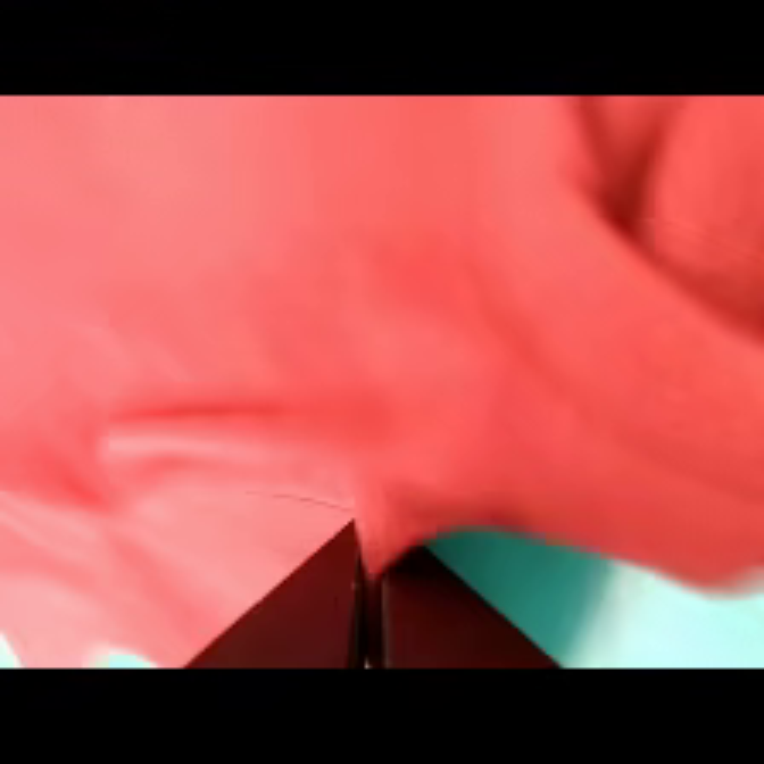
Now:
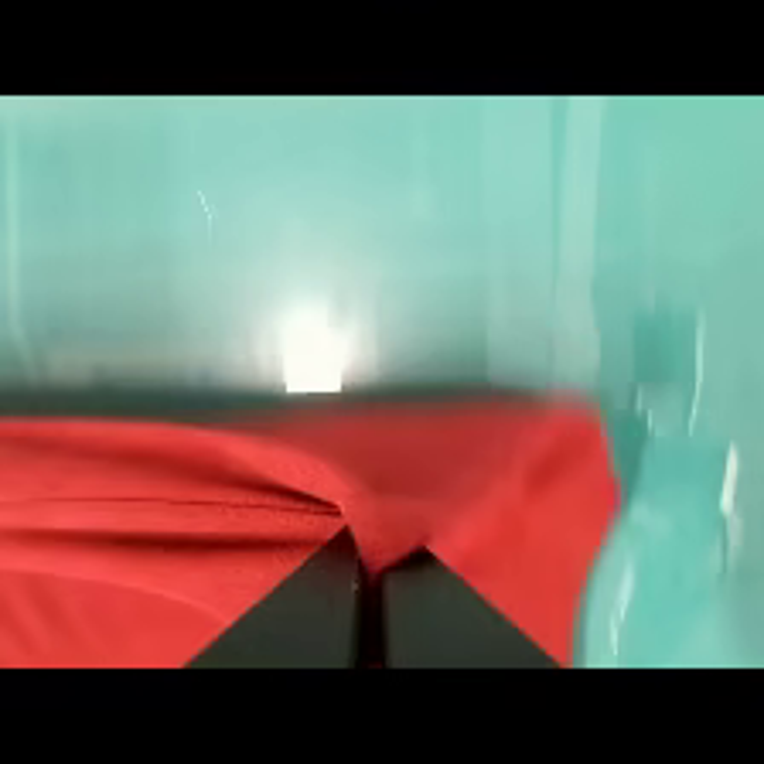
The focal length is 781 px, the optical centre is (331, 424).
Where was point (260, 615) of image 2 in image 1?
on the gripper
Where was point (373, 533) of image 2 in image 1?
on the gripper
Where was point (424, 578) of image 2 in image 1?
on the gripper
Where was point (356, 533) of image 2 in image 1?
on the gripper
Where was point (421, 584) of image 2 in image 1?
on the gripper
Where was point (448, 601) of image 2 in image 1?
on the gripper
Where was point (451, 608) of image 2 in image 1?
on the gripper
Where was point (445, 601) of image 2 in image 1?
on the gripper
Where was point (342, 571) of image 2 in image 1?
on the gripper
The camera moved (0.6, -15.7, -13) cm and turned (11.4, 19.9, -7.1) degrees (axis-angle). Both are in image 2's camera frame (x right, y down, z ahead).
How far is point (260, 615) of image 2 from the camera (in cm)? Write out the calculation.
Same point in image 1: it moves with the camera, so can't triangulate
Estimated depth ≈ 11.8 cm
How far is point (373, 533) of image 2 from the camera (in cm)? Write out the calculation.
Same point in image 1: it moves with the camera, so can't triangulate
Estimated depth ≈ 15.8 cm
